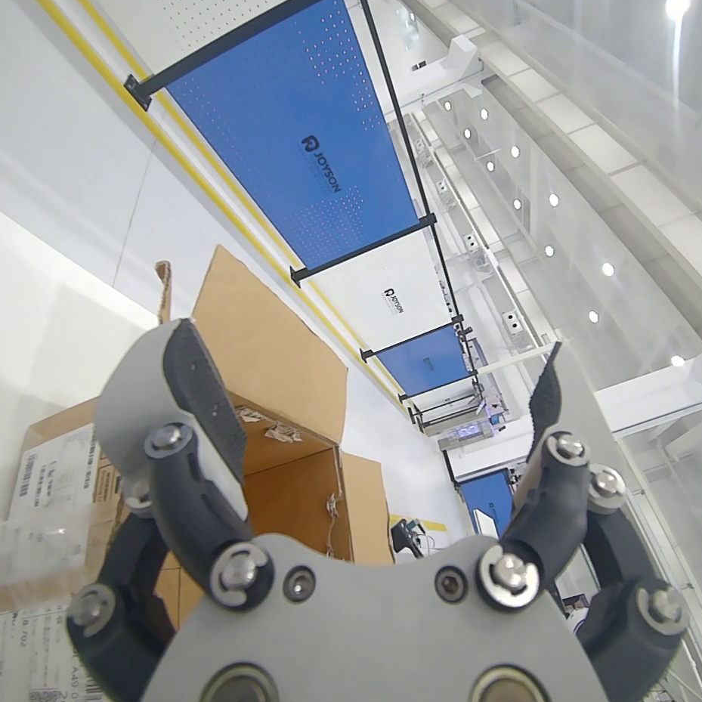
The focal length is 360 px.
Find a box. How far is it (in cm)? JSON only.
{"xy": [310, 492], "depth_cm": 50.4}
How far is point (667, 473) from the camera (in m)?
6.22
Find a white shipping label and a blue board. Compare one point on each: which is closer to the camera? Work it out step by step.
White shipping label: at (34, 680), depth: about 18.6 cm
Blue board: at (286, 106), depth: about 184.5 cm
Compare the depths: 18.6 < 184.5
Answer: white shipping label
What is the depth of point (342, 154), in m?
2.09
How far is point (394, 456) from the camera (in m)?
3.73
